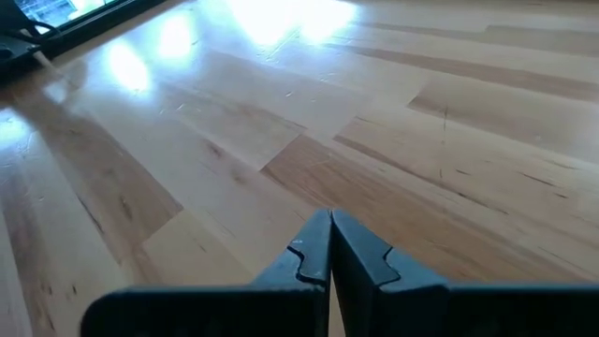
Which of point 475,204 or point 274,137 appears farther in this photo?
point 274,137

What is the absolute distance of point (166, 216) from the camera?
0.176 m

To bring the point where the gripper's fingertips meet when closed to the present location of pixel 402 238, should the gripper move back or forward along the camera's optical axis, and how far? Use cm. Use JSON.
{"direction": "forward", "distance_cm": 2.5}

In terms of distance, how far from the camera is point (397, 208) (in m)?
0.145

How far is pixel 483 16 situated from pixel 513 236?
0.666 ft

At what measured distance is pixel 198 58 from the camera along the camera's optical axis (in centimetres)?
32.1

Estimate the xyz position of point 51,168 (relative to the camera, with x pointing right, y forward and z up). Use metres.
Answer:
(-0.204, 0.242, 0.000)

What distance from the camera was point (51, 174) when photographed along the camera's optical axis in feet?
0.772

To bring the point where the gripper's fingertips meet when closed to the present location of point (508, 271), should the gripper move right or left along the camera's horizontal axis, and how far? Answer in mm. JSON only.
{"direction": "right", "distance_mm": 67}

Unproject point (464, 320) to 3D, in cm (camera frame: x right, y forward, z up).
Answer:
(1.9, 3.5, -1.8)

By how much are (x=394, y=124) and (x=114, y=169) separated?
198mm

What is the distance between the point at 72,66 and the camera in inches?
15.76

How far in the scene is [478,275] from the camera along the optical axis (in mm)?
116

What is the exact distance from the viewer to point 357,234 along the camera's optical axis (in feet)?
0.276

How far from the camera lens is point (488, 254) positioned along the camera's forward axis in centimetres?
12.1

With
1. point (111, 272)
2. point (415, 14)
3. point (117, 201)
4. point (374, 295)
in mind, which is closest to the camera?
point (374, 295)

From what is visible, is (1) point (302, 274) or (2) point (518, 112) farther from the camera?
(2) point (518, 112)

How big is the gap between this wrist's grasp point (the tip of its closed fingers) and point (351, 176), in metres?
0.059

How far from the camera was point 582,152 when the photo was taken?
5.58 inches

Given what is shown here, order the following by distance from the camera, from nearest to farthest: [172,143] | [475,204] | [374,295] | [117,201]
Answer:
[374,295], [475,204], [117,201], [172,143]

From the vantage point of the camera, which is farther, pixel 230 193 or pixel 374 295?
pixel 230 193

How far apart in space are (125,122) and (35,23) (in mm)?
376

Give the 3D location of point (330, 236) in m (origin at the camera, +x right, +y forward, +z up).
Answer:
(0.007, 0.083, -0.019)

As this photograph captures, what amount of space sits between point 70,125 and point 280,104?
21.1cm

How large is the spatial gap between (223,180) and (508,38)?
8.77 inches

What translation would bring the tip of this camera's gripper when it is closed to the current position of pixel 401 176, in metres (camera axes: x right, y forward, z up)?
(0.039, 0.047, 0.014)

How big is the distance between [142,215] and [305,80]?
5.99 inches
